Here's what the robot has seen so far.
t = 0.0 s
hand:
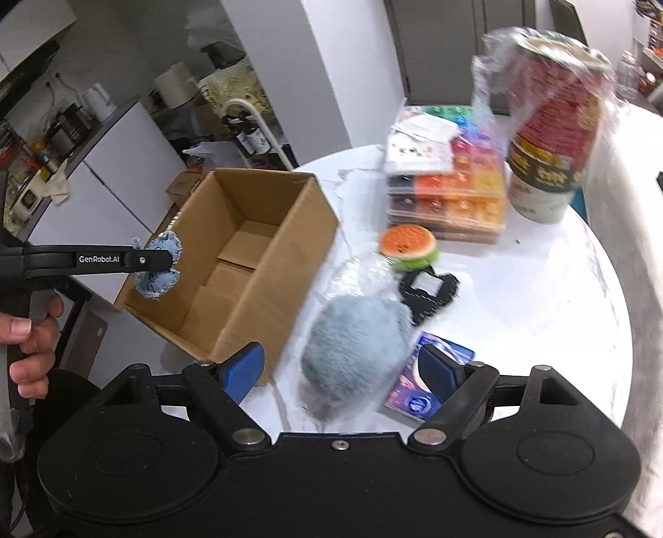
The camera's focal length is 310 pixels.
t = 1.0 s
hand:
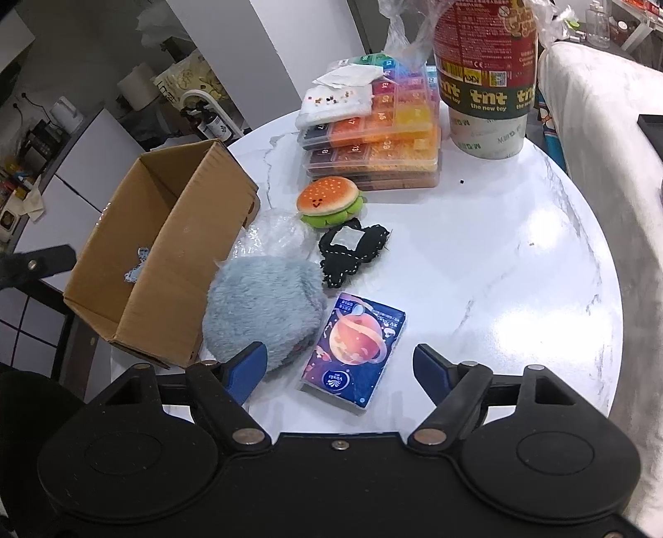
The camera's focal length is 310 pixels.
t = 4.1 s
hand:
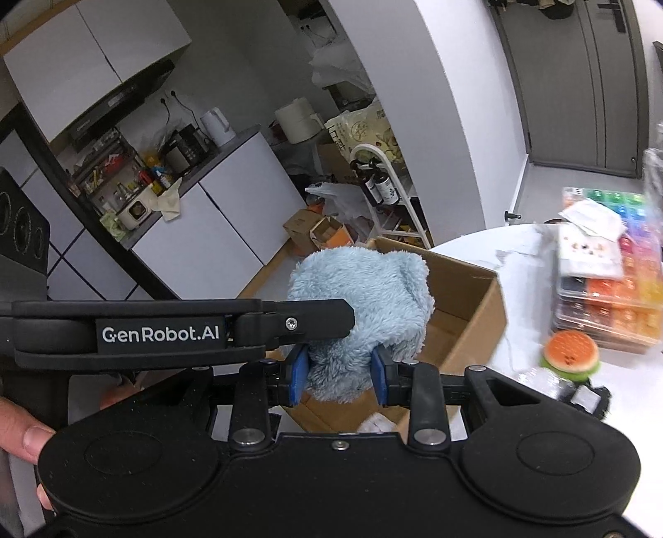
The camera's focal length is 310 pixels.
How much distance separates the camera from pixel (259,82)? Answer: ~78.4 in
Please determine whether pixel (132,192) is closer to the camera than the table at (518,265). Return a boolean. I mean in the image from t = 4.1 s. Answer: false
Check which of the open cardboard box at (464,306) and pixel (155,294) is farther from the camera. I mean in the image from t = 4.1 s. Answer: pixel (155,294)
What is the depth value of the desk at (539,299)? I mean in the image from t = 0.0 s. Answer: ~10.5 in
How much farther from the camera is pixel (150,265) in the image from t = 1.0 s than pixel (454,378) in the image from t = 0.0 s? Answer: 4.5 in
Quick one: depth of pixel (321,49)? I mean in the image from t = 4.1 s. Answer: ~36.1 in
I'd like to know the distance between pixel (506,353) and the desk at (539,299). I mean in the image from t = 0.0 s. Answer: ~2.8 in
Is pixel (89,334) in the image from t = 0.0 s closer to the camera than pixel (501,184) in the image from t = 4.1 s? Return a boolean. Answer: false
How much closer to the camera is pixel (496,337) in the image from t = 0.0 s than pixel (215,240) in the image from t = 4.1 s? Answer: 51.7 in
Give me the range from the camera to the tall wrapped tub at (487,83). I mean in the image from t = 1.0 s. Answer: ~7.8 in
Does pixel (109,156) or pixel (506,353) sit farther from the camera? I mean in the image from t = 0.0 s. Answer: pixel (109,156)
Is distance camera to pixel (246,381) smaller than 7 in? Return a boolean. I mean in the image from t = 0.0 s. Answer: true
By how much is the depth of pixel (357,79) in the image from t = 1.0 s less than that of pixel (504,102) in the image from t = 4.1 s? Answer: 32.4 in
